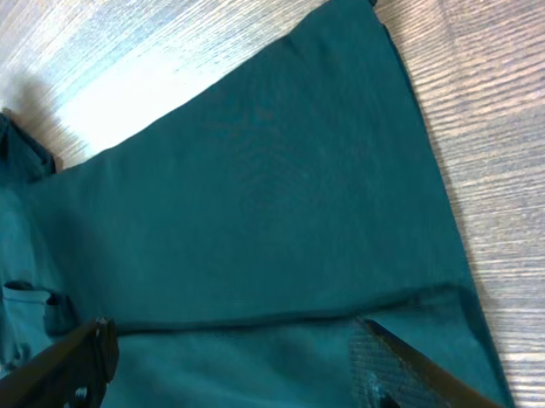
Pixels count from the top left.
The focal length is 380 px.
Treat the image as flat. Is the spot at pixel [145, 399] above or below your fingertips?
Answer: Below.
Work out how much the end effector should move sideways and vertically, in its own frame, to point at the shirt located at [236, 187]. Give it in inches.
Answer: Right: 0.1 in; down: 1.6 in.
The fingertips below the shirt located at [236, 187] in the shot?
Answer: Yes.
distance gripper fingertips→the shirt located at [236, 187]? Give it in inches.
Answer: Approximately 7.5 in.
